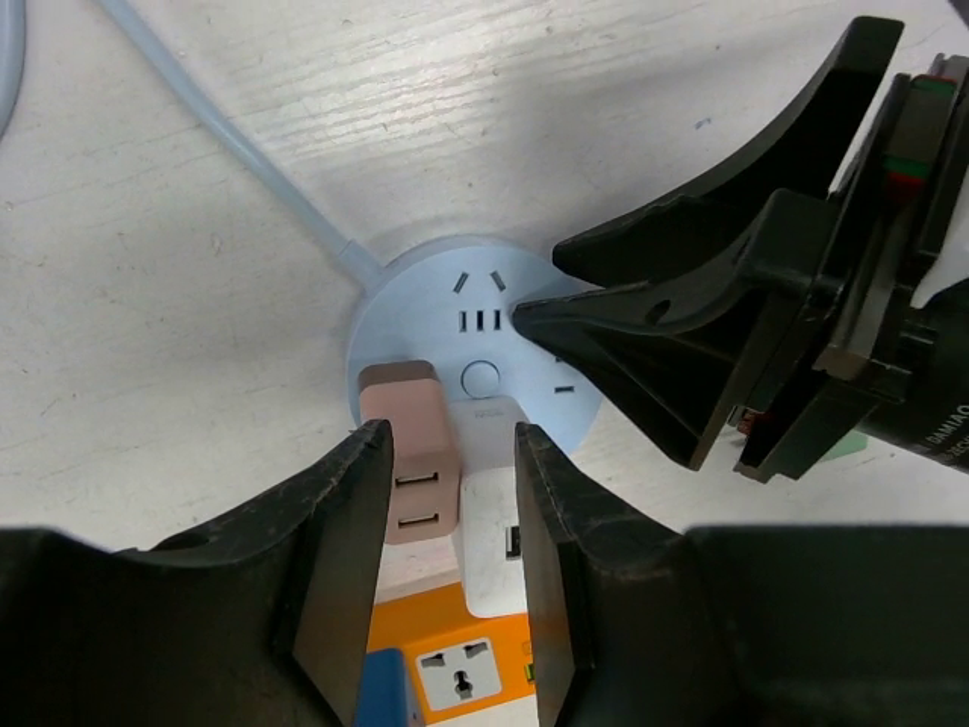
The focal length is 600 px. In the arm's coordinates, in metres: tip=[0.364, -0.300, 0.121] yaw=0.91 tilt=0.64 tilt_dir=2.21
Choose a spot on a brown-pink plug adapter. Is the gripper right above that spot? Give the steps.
Brown-pink plug adapter: at (401, 393)
Where the gripper would land: (432, 388)
Gap right in the picture ≈ -0.009 m
Gap up in the picture ≈ -0.001 m
Picture right, in the arm's axes = (cos(yaw), sin(yaw)) = (cos(0.91), sin(0.91)) = (0.614, 0.790)
Picture up, in the arm's axes = (-sin(yaw), cos(yaw)) = (-0.790, 0.614)
Move = gap right · picture right + gap up · picture up = -0.009 · (0.614, 0.790) + (-0.001) · (-0.790, 0.614) = (-0.005, -0.008) m
New position = tip + move = (0.364, -0.300) + (-0.005, -0.008) = (0.359, -0.308) m
Length of the move = √((-0.005)² + (-0.008)²) = 0.009 m
Lined up (within 0.02 m)? 0.009 < 0.02, so yes
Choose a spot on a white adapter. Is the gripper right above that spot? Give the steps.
White adapter: at (486, 538)
Where the gripper would land: (432, 388)
Gap right in the picture ≈ 0.013 m
Gap up in the picture ≈ -0.042 m
Picture right, in the arm's axes = (cos(yaw), sin(yaw)) = (cos(0.91), sin(0.91)) = (0.614, 0.790)
Picture up, in the arm's axes = (-sin(yaw), cos(yaw)) = (-0.790, 0.614)
Move = gap right · picture right + gap up · picture up = 0.013 · (0.614, 0.790) + (-0.042) · (-0.790, 0.614) = (0.041, -0.016) m
New position = tip + move = (0.364, -0.300) + (0.041, -0.016) = (0.405, -0.316) m
Length of the move = √(0.041² + (-0.016)²) = 0.044 m
Lined up (within 0.02 m)? 0.044 ≥ 0.02, so no
